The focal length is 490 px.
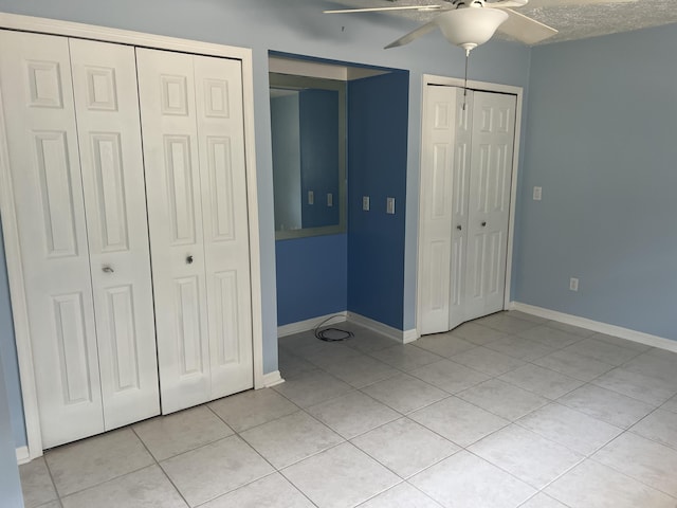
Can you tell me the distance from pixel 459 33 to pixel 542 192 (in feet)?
9.19

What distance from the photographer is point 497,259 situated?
4512 millimetres

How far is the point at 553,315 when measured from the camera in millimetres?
4453

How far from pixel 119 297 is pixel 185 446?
84 cm

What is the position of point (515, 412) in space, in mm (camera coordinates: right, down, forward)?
(1033, 922, 2861)

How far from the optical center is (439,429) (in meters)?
2.69

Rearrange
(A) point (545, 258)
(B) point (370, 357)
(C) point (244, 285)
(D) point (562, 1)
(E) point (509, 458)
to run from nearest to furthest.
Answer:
(D) point (562, 1), (E) point (509, 458), (C) point (244, 285), (B) point (370, 357), (A) point (545, 258)

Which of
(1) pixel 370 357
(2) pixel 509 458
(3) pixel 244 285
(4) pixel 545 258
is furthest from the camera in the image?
(4) pixel 545 258

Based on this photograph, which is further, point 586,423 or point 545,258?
point 545,258

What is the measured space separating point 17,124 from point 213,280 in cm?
122

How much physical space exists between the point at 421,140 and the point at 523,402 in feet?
6.46

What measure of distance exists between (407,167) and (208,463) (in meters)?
2.40

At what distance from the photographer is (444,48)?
146 inches

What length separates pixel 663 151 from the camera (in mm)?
3613

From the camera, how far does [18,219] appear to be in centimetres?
223

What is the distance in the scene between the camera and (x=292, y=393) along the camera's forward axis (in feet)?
10.2

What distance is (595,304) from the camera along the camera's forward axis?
4.15 meters

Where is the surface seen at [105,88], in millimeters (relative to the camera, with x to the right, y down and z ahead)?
(-1133, -804, 2385)

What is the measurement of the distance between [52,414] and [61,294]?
0.61 metres

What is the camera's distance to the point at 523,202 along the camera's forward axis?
457cm

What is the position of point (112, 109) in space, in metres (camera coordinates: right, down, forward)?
(-1.11, -0.71, 2.41)

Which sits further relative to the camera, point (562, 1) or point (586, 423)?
point (586, 423)

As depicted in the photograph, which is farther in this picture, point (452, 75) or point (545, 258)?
point (545, 258)
